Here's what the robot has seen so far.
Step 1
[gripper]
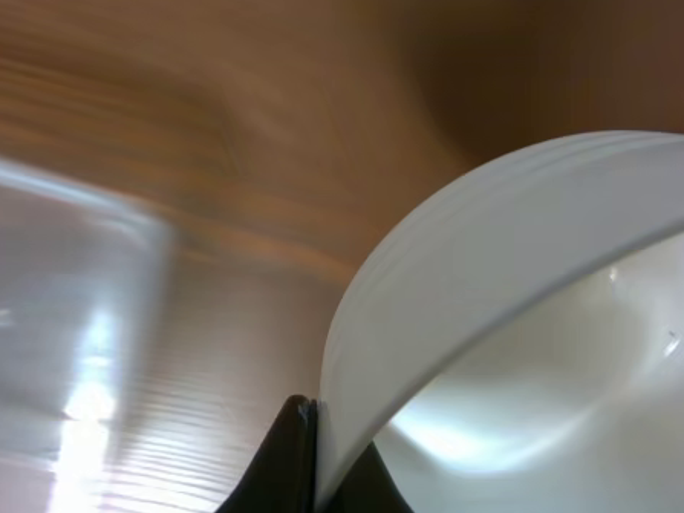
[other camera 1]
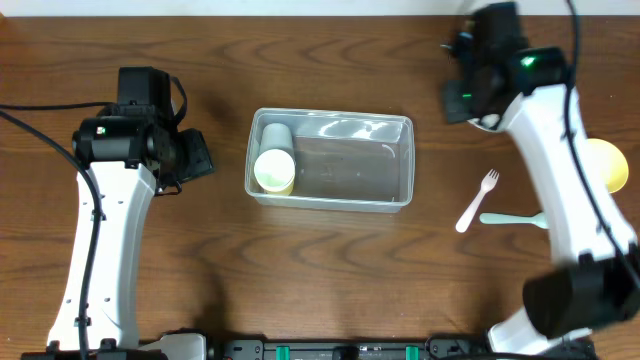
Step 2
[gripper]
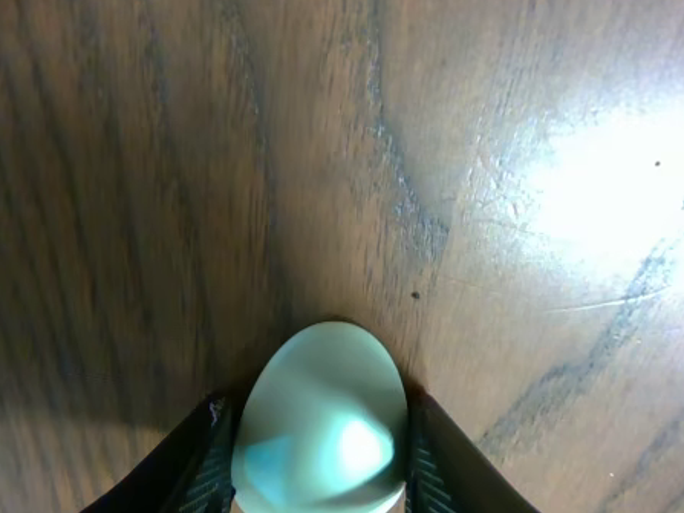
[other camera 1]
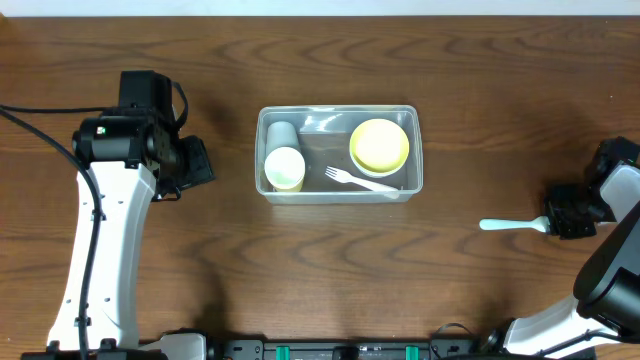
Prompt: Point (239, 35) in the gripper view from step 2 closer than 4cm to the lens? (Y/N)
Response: N

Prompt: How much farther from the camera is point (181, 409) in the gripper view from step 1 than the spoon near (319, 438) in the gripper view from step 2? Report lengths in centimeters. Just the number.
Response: 21.7

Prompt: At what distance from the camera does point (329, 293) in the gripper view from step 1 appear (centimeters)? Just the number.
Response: 30.6

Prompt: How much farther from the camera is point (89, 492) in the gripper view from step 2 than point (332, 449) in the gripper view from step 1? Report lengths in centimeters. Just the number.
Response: 3.2

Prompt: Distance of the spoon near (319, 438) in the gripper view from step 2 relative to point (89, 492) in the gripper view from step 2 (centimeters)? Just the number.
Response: 5.9

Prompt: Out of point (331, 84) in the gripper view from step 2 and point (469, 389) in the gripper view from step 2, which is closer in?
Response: point (331, 84) in the gripper view from step 2

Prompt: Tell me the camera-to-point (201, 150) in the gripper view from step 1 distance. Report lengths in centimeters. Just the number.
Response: 29.1

